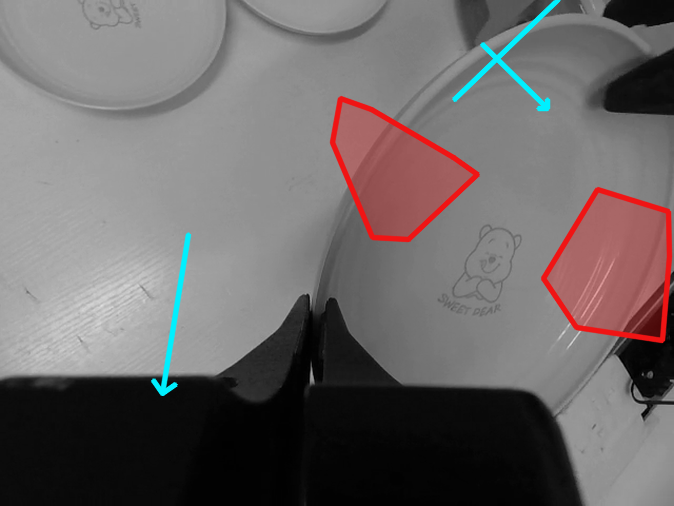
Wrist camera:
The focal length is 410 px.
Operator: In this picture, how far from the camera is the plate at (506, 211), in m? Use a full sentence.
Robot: The plate at (506, 211) has a depth from the camera of 0.181m.
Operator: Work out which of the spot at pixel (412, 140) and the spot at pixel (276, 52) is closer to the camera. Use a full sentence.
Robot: Between the spot at pixel (412, 140) and the spot at pixel (276, 52), the one more in the foreground is the spot at pixel (412, 140).
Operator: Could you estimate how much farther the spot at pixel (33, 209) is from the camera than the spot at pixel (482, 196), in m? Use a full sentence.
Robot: With the spot at pixel (482, 196) set to zero depth, the spot at pixel (33, 209) sits at 0.162m.
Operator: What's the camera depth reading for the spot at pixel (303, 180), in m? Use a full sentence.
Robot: Looking through the camera, the spot at pixel (303, 180) is about 0.407m away.
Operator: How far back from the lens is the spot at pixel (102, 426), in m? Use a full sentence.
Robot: From the lens, the spot at pixel (102, 426) is about 0.031m away.
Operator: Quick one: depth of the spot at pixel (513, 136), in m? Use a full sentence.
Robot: Along the camera's viewing axis, the spot at pixel (513, 136) is 0.165m out.
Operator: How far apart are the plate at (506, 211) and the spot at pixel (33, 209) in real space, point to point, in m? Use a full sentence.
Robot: A string stretched from the plate at (506, 211) to the spot at pixel (33, 209) would measure 0.358m.
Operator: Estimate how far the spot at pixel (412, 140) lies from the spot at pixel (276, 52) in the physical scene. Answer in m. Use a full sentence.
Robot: The spot at pixel (276, 52) and the spot at pixel (412, 140) sit about 0.318m from each other.
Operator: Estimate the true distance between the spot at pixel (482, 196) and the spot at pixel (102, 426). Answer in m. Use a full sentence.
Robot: The actual distance between the spot at pixel (482, 196) and the spot at pixel (102, 426) is close to 0.166m.
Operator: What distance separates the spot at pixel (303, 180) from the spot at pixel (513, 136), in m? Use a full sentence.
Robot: In the real scene, the spot at pixel (303, 180) and the spot at pixel (513, 136) are separated by 0.265m, point to point.
